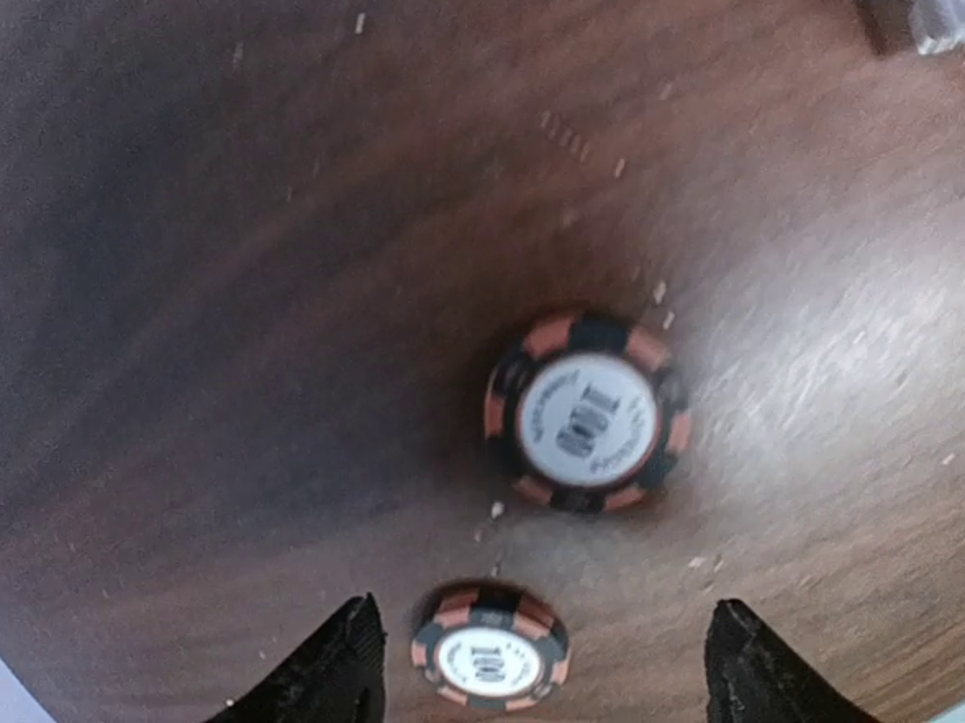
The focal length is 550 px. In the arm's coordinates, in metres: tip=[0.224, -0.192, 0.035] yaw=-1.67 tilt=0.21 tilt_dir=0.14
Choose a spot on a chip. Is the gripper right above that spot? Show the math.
Chip: pixel (587, 420)
Going straight down, the gripper lands at: (551, 549)
Offset right in the picture: about 0.006 m
Offset up in the picture: about 0.036 m
Picture right, in the arm's axes = (cos(yaw), sin(yaw)) = (cos(-1.67), sin(-1.67)) = (-0.099, -0.995)
Picture up, in the arm's axes = (-sin(yaw), cos(yaw)) = (0.995, -0.099)
Move = offset right * picture right + offset up * picture up = 0.006 * (-0.099, -0.995) + 0.036 * (0.995, -0.099) = (0.035, -0.010) m
Target = tip + move = (0.224, -0.192) + (0.035, -0.010) = (0.259, -0.202) m
Distance to move = sqrt(0.035^2 + (-0.010)^2) = 0.036 m
Lined up (within 0.02 m)? 0.036 >= 0.02, so no
